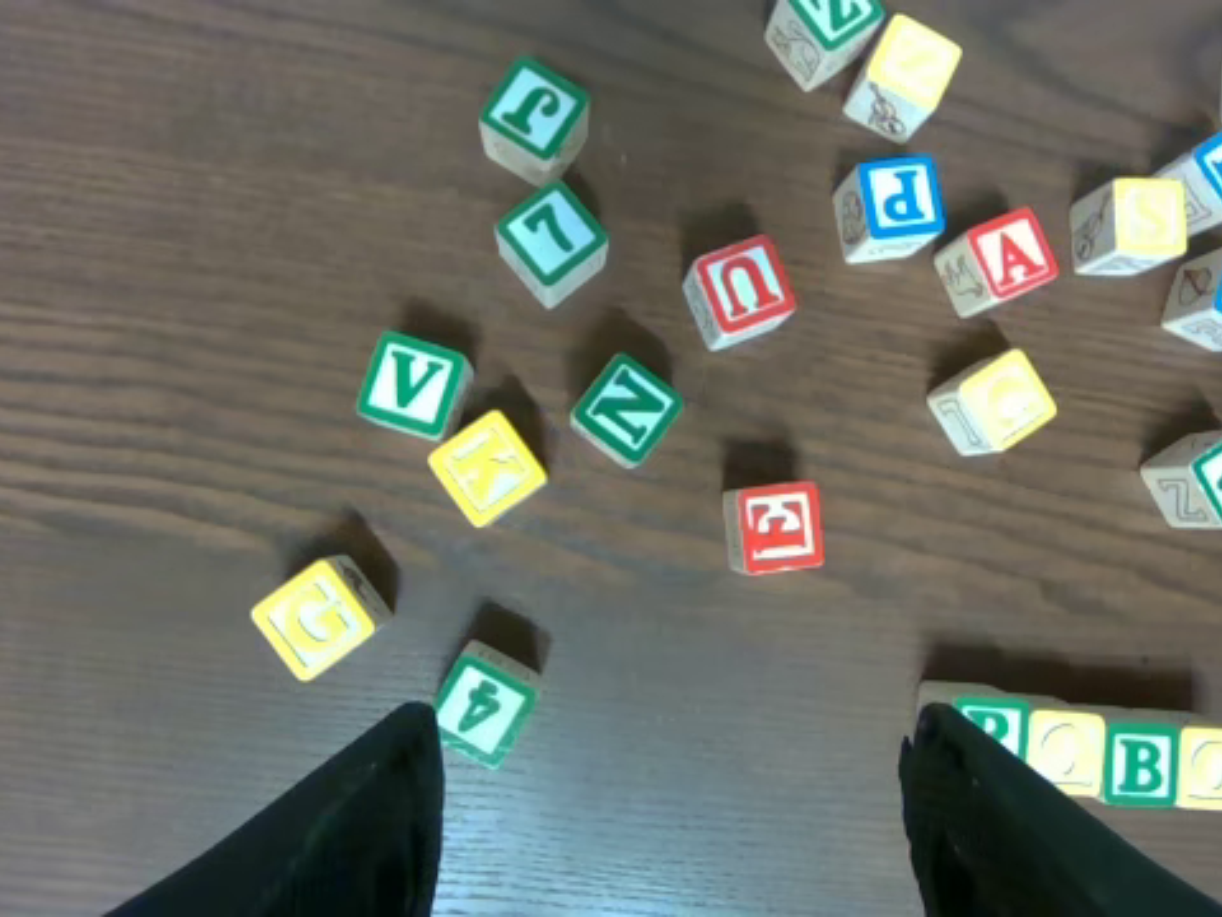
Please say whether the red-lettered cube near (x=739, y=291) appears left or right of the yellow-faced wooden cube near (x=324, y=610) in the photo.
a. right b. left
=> a
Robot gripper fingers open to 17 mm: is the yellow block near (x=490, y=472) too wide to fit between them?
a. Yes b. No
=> a
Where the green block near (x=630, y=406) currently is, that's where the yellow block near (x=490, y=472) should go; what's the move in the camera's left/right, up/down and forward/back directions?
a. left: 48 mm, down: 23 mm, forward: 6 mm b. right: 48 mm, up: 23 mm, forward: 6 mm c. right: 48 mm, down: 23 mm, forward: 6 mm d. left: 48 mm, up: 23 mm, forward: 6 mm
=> b
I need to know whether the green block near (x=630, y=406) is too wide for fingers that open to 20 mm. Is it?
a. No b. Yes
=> b
